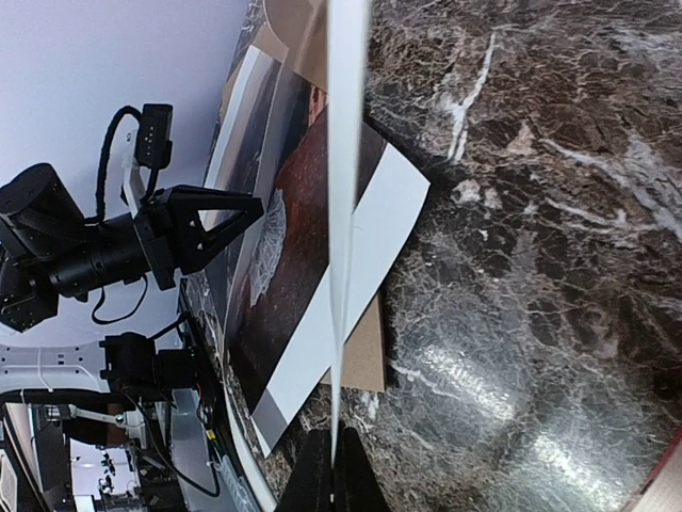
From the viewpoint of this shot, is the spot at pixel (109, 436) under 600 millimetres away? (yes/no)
no
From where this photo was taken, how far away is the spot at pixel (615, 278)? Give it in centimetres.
10.3 centimetres or so.
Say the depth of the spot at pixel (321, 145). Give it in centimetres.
Depth: 26.0 centimetres.
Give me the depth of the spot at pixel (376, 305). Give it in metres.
0.201 metres from the camera.
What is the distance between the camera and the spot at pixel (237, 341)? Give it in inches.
Close to 15.2 inches.
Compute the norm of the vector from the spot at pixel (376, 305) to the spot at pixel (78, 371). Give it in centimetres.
Straight line: 42.8 centimetres.
